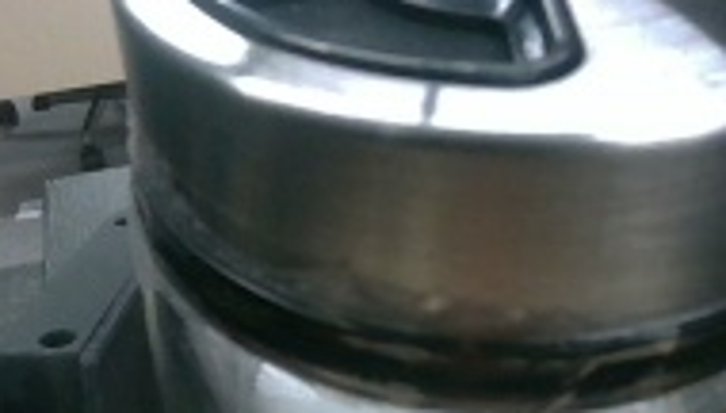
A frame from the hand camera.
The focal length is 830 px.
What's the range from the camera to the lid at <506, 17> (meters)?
Its depth is about 0.055 meters.
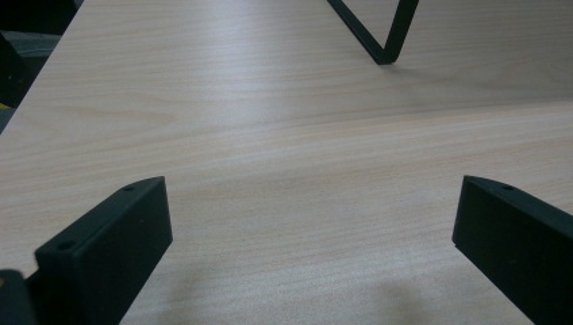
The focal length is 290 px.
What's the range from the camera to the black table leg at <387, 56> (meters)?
Its depth is about 0.221 meters.
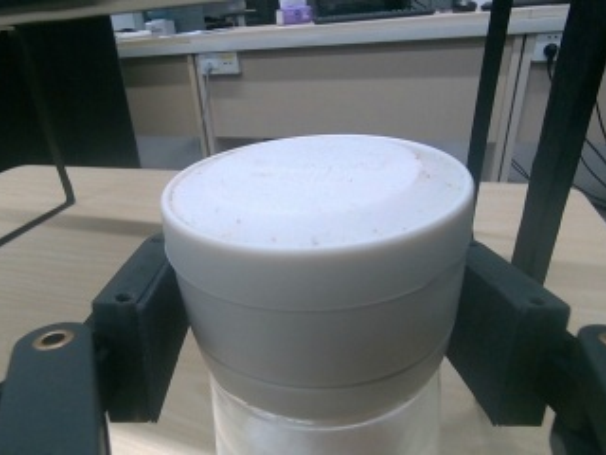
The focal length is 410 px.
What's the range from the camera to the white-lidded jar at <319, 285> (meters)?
Its depth is about 0.061 meters.
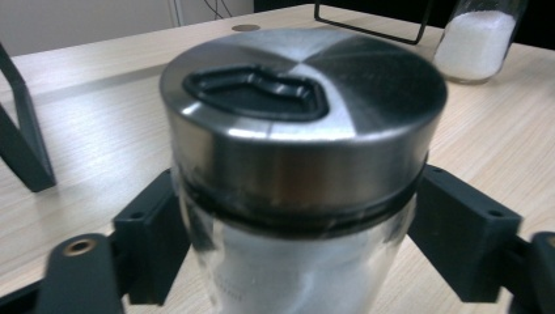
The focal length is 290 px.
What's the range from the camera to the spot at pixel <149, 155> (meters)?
Its depth is about 0.212 meters.
